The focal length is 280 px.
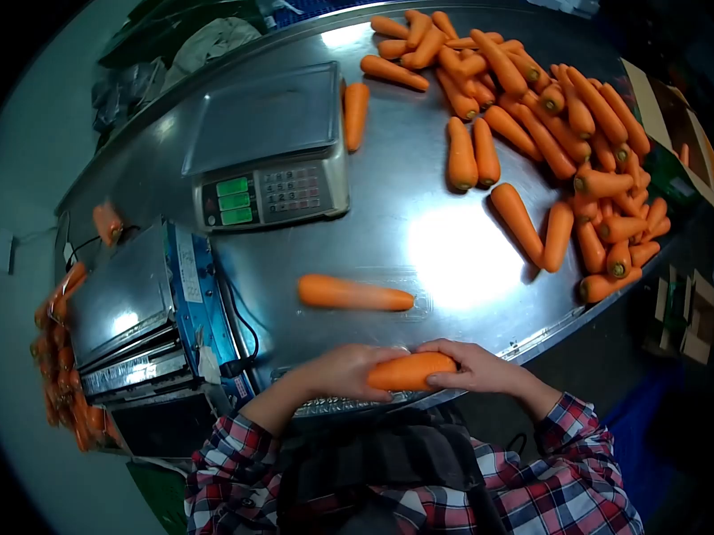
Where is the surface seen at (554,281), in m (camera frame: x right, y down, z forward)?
(0.394, 0.028, 0.448)

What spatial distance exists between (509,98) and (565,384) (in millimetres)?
1262

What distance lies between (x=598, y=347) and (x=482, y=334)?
1230 mm

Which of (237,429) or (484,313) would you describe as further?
(484,313)

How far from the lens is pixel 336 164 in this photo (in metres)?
0.467

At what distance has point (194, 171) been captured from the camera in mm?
449

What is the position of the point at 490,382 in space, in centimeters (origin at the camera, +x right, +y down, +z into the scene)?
(16.0, 14.1, 28.6)

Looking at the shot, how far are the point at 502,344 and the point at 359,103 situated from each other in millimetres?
563

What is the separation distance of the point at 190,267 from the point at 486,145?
61.3 cm

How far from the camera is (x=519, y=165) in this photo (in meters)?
0.519

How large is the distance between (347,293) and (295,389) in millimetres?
202

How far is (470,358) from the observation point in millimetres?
310

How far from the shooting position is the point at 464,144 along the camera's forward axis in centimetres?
47.4

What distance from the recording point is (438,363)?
0.328 m

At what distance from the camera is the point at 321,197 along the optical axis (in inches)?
19.05

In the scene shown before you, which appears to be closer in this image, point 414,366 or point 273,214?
point 414,366

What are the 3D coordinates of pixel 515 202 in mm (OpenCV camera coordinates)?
(298, -126, 450)

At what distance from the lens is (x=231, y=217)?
50.9cm

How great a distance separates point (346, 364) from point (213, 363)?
9.42 inches

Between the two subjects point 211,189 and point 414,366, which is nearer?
point 414,366

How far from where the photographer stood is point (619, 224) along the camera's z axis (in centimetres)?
36.8
